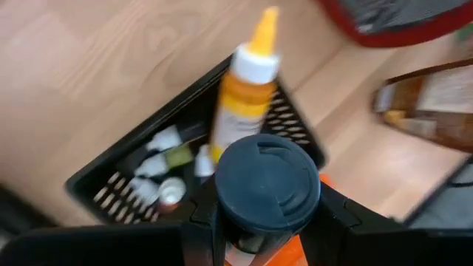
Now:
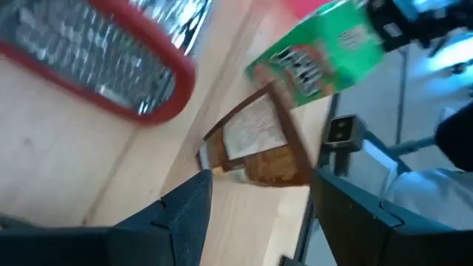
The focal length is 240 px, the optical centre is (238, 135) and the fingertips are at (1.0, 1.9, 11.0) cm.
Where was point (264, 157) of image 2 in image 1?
[471, 119]
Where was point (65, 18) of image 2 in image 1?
out of view
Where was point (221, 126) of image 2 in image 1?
[427, 75]
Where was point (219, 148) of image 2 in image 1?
[412, 94]
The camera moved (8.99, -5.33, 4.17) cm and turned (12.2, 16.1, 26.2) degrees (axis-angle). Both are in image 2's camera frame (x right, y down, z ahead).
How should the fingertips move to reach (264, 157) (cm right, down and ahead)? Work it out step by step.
Same point in image 1: (471, 119)
Lens distortion: small
Corrected for the turn = (471, 119) rotated by (-12.2, -16.1, -26.2) degrees = (350, 99)
Parallax in x = 350 - 264 = 86 px
Pixels from centre = 350 - 238 = 112 px
Depth = (focal length * move right - pixels from centre * move ahead) / parallax = (240 * 8.99 - 112 * 4.17) / 86 = (2157.6 - 467.04) / 86 = 1690.56 / 86 = 19.7 cm
Right of the camera = (x - centre x) * depth / focal length = (264 - 238) * 19.7 / 240 = 2.1 cm
Down from the camera = (y - centre y) * depth / focal length = (157 - 135) * 19.7 / 240 = 1.8 cm
Offset = (right, down, depth) - fingertips = (2.1, 1.8, 19.7) - (1.0, 1.9, 11.0) = (1.1, -0.1, 8.7) cm
If I closed now, would that point be between the fingertips? no
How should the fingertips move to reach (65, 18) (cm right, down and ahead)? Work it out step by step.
Same point in image 1: out of view, so can't triangulate
Depth ≈ 19.8 cm
Right of the camera ≈ -14.5 cm
Down from the camera ≈ -9.8 cm
Offset = (right, down, depth) - fingertips = (-14.5, -9.8, 19.8) - (1.0, 1.9, 11.0) = (-15.5, -11.7, 8.8) cm
If I closed now, would that point be between the fingertips? no
